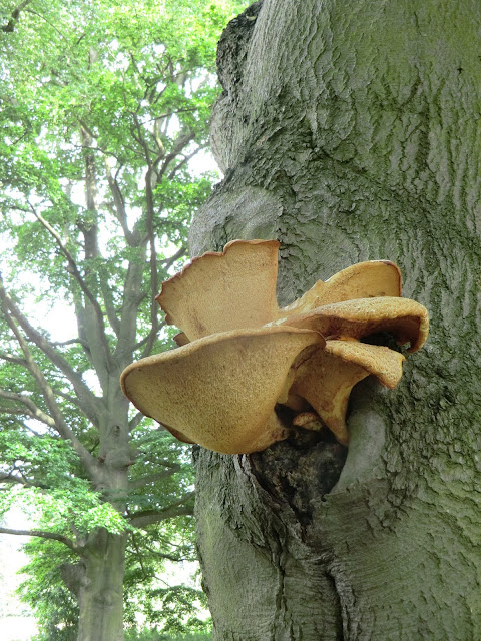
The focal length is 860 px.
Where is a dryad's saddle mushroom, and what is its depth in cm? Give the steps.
Pixel: (269, 349)
Opposite edges: (124, 388), (425, 309)
Size in the image = √((425 - 124)² + (388 - 309)²) = 311 px
Physical size ≈ 51.7 cm
Depth = focal length × physical size / size in the image = 860 × 51.7 / 311 = 143.0 cm
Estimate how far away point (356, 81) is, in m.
1.67
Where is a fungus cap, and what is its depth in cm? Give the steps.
Pixel: (219, 386)
Opposite edges: (137, 406), (324, 342)
Size in the image = √((324 - 137)² + (406 - 342)²) = 198 px
Physical size ≈ 32.2 cm
Depth = focal length × physical size / size in the image = 860 × 32.2 / 198 = 139.9 cm
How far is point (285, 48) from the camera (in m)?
1.74
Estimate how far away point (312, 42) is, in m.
1.72
